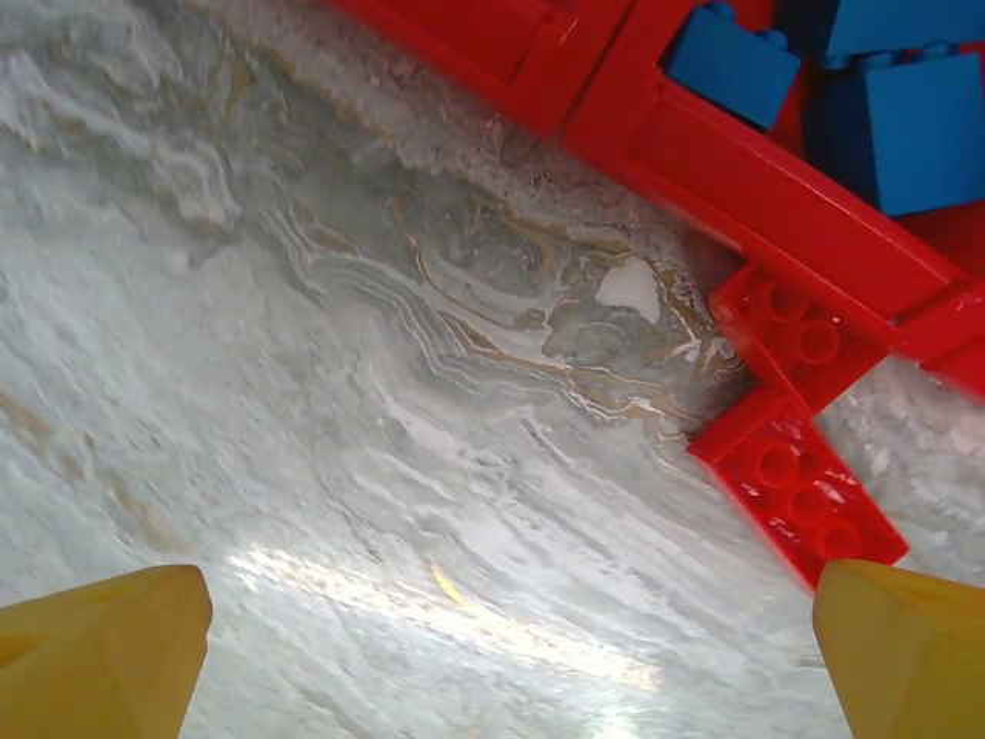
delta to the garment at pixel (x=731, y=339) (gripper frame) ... garment not found
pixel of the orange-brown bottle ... not in frame
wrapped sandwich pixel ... can't see any wrapped sandwich
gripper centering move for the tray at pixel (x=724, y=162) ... right 2.1 inches, up 2.1 inches
